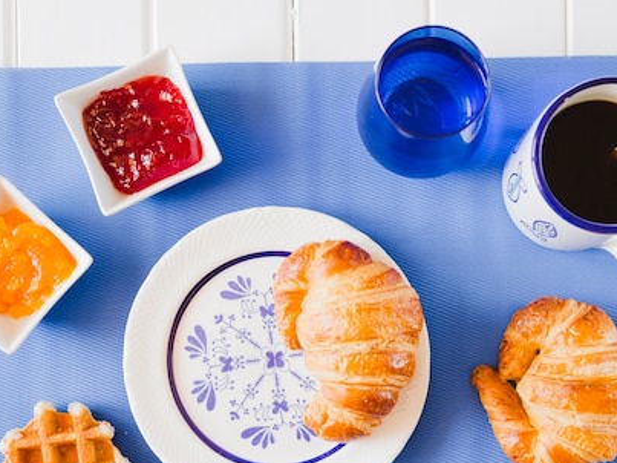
Estimate how far from the lens the croissant at (348, 333) is. (Unit: cm) No need to be exact. Don't use digits.
sixty-five centimetres
What's the camera depth reading for the white plate (cm)? No need to be exact. Don't use digits.
seventy-two centimetres
What's the distance from my viewpoint to the white enamel mug (cm)? No need to be exact. Don't use digits.
sixty-five centimetres
Depth reading at the blue placemat (cm)? No need to be exact. Don't use digits.
seventy-two centimetres
What is the distance between the croissant at (348, 333) and the blue placemat at (270, 167), measured point to point (cm)? No need to be exact. Don't use digits.
thirteen centimetres
What's the camera's distance to point (479, 305) (cm)? No need to be exact. Don't use digits.
seventy-two centimetres
Under 170 centimetres from the camera, point (340, 144)?
yes
